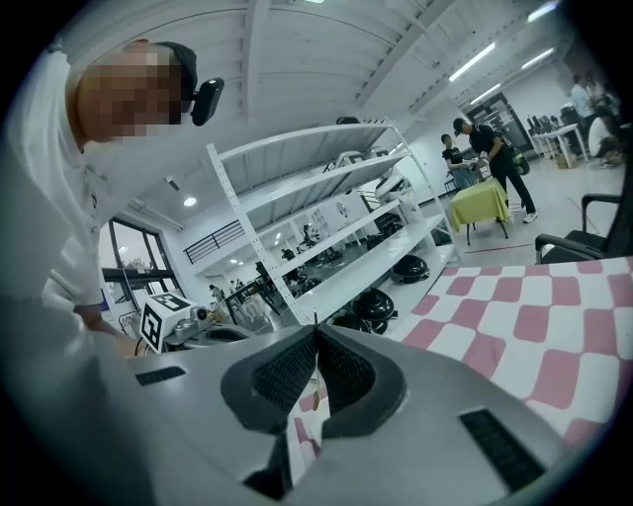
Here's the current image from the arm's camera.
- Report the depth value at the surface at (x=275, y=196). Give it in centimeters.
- 86.5 centimeters
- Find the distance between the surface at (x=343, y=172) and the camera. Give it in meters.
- 1.047 meters
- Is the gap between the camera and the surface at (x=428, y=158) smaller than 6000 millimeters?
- Yes
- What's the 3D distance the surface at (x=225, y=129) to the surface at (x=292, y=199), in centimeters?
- 135.0 centimeters
